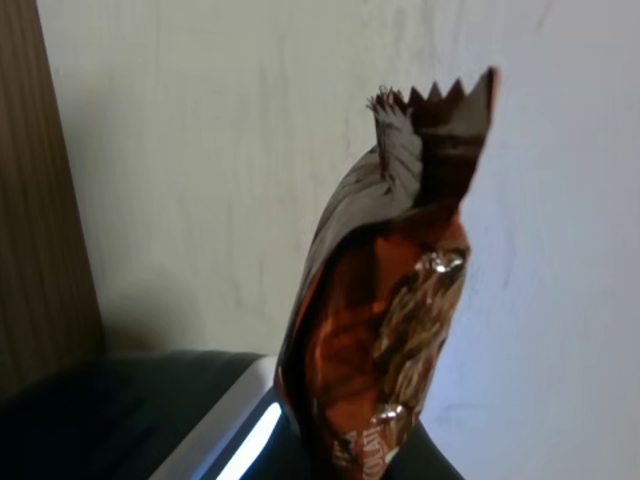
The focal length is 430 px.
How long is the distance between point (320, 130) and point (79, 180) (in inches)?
4.01

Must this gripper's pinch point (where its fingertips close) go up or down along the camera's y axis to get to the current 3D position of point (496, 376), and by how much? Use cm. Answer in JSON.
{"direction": "down", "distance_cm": 3.1}

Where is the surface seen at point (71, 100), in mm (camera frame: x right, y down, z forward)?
(-97, -55, 172)

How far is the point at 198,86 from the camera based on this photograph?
0.555ft

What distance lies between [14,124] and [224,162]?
7.3cm

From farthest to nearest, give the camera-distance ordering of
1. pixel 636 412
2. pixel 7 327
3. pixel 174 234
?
pixel 636 412, pixel 174 234, pixel 7 327

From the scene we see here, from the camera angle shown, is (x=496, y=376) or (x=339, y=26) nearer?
(x=339, y=26)

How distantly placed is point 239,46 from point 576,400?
0.224m

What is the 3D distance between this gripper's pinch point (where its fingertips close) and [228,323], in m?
0.113

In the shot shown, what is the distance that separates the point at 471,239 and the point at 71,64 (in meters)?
0.175

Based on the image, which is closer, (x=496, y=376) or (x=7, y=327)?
(x=7, y=327)

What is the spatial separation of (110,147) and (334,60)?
9.6cm

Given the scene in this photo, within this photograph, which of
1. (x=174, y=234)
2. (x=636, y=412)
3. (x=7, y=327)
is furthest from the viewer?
(x=636, y=412)

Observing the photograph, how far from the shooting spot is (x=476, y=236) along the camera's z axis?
18.4 cm

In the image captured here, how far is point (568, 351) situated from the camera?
200 mm

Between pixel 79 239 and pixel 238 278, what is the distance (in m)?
0.068

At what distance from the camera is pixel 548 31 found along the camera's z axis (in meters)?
0.160

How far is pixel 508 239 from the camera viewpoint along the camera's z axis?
0.184 metres

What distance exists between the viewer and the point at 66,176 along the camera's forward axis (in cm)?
17.8

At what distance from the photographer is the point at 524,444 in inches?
8.49

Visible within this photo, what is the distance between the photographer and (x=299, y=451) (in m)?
0.060

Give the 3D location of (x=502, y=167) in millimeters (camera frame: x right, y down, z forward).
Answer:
(75, -30, 176)

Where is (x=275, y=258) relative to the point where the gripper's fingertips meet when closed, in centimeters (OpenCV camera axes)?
(-2.3, -2.7, 9.4)

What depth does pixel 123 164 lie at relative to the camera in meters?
0.179

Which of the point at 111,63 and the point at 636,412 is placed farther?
the point at 636,412

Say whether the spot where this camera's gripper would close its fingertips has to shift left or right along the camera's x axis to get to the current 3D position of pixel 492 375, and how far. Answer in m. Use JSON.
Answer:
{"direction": "right", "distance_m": 0.079}

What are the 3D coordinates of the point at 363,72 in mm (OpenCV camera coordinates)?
(17, -65, 166)
